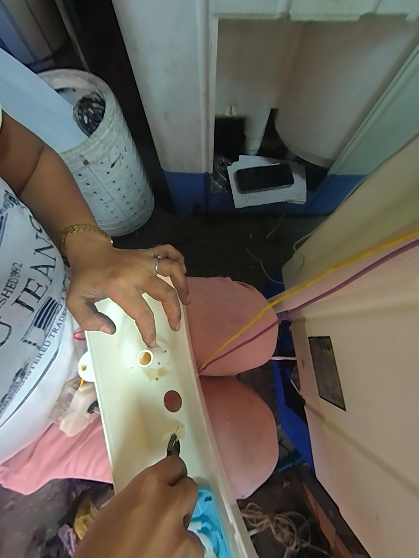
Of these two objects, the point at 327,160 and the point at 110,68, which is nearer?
the point at 327,160

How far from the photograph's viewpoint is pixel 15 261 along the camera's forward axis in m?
0.179

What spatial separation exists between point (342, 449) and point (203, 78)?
622mm

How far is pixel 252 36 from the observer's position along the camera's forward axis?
1.089 feet

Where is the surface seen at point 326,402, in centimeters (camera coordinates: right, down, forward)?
(18.6, 19.7, 31.8)

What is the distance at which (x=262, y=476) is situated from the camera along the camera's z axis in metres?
0.244

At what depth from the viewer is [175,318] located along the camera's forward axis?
21.1 centimetres

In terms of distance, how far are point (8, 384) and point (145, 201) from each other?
61.3 cm

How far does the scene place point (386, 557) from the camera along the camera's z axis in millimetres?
220

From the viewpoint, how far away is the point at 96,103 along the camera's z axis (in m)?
0.510

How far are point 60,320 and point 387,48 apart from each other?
0.622 meters

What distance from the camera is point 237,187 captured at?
60.2 centimetres

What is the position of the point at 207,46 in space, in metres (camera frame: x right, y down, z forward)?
(-0.003, -0.351, 0.301)

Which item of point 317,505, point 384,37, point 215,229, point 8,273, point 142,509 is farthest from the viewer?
point 215,229

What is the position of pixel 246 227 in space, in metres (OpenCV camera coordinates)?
(0.146, -0.203, 0.785)

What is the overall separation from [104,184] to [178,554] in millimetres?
609

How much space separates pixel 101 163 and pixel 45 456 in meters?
0.539

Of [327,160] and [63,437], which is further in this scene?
[327,160]

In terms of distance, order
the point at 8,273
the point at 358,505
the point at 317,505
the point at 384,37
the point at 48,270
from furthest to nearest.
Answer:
the point at 317,505, the point at 384,37, the point at 358,505, the point at 48,270, the point at 8,273

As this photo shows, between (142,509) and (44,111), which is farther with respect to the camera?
(44,111)

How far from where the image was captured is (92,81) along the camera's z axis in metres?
0.465

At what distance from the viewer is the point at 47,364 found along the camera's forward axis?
9.02 inches

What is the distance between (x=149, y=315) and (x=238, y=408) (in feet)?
0.597
